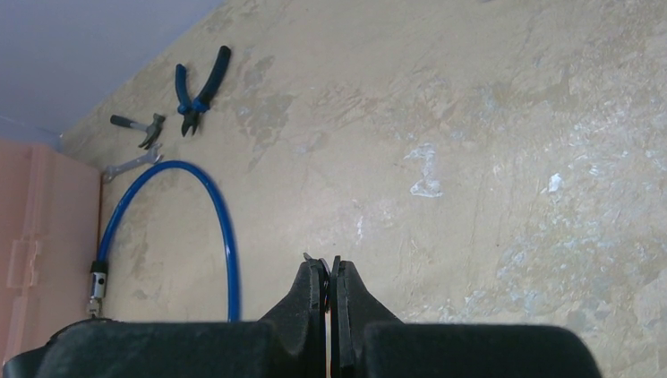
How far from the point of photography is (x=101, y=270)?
0.632 metres

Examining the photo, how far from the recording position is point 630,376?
27.1 cm

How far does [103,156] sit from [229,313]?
0.478m

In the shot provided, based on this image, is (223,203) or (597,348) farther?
(223,203)

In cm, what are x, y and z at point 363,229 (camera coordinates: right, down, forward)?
(3.2, 4.3, 41.3)

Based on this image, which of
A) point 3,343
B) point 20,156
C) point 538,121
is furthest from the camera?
point 20,156

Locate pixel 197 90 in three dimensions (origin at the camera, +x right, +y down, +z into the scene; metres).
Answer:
(-0.223, -0.160, 0.638)

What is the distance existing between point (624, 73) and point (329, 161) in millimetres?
291

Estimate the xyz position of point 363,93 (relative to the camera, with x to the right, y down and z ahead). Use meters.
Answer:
(0.035, -0.112, 0.459)

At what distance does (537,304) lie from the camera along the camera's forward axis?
1.024 feet

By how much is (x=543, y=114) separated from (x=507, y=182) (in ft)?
0.226

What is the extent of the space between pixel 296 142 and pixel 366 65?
12.7cm

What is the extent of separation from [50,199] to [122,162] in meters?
0.130

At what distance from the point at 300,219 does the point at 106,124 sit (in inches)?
21.63

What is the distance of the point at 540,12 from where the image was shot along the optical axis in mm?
371

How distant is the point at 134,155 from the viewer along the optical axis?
2.264ft

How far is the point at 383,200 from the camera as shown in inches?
16.11

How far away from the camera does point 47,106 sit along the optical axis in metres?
0.816

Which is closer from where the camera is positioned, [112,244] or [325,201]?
[325,201]

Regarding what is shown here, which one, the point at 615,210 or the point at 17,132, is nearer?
the point at 615,210

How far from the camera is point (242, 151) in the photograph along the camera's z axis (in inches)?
21.45

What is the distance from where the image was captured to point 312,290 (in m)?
0.108

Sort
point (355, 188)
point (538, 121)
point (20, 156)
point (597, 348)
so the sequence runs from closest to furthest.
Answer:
point (597, 348) → point (538, 121) → point (355, 188) → point (20, 156)
